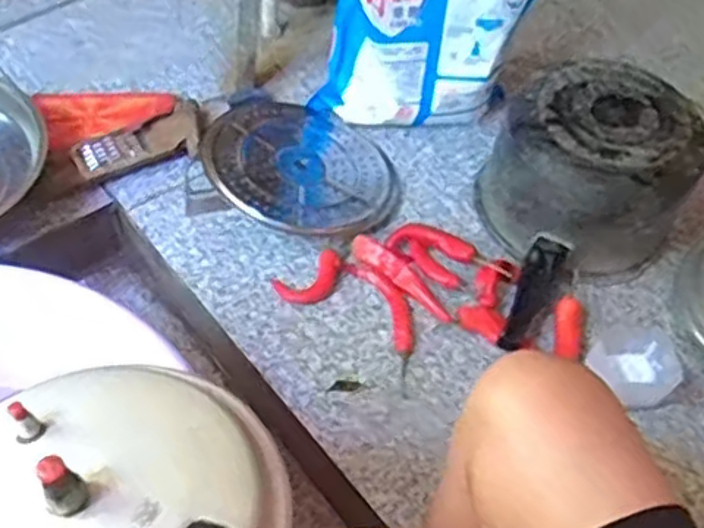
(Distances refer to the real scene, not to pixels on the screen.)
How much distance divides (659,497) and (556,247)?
513 millimetres

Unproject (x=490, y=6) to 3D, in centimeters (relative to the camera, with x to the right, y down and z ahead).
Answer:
(16.6, -31.2, 110.0)

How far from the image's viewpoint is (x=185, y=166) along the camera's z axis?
112.2 centimetres

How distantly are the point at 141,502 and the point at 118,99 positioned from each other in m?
0.83

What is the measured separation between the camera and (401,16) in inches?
42.79

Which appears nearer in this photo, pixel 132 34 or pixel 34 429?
pixel 34 429

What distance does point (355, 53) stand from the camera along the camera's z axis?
3.762ft

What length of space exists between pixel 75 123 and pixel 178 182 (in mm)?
181

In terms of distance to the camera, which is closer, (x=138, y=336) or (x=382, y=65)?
(x=138, y=336)

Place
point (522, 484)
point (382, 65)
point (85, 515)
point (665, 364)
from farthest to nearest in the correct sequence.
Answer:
point (382, 65), point (665, 364), point (522, 484), point (85, 515)

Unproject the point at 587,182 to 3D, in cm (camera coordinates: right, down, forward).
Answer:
(26.2, -8.7, 98.8)

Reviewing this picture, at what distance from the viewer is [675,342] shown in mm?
1025

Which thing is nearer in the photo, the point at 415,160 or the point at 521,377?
the point at 521,377

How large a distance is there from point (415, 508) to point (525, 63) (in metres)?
0.75

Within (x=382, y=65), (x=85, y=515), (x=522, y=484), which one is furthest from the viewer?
(x=382, y=65)

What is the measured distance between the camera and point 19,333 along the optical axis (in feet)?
2.84

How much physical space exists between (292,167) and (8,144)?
37.1 cm

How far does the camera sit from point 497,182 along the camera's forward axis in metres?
1.06

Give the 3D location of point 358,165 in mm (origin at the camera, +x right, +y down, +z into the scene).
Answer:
(5, -130, 1156)

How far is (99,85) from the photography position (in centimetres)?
125.4

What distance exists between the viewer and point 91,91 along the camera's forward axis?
1.23 m

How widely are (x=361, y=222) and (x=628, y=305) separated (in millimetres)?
345

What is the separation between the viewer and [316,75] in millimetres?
1274
